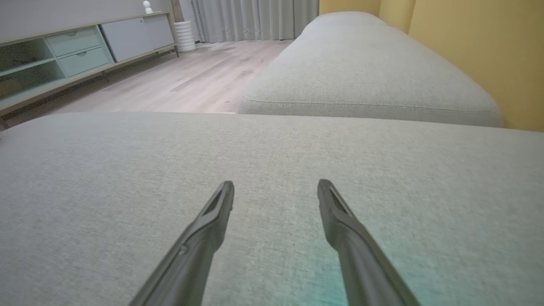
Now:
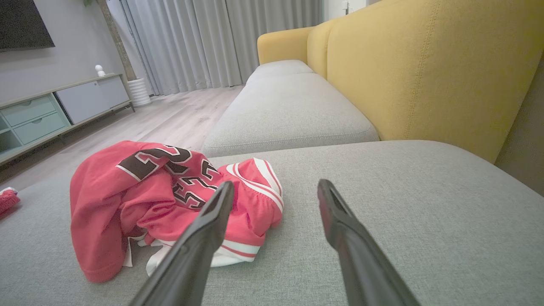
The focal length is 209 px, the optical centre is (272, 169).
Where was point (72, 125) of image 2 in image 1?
[115, 62]
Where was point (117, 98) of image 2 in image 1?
[161, 40]
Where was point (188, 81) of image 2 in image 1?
[237, 29]
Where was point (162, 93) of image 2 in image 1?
[208, 40]
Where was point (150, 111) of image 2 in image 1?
[194, 58]
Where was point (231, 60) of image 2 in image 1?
[286, 9]
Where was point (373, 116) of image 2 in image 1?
[498, 90]
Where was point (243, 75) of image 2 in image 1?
[297, 27]
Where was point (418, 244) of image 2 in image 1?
out of view
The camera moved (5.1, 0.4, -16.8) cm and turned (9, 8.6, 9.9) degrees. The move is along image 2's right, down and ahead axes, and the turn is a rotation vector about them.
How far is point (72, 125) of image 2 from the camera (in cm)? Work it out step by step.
Same point in image 1: (115, 62)
Lens distortion: too large to triangulate
Depth by eye: about 193.1 cm
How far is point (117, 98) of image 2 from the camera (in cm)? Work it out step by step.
Same point in image 1: (161, 40)
Lens distortion: small
Without the rotation = (161, 40) rotated by (-9, -8.6, -9.9) degrees = (109, 95)
Parallax in x = 109 - 117 = -8 px, too small to triangulate
Depth by eye: about 249.2 cm
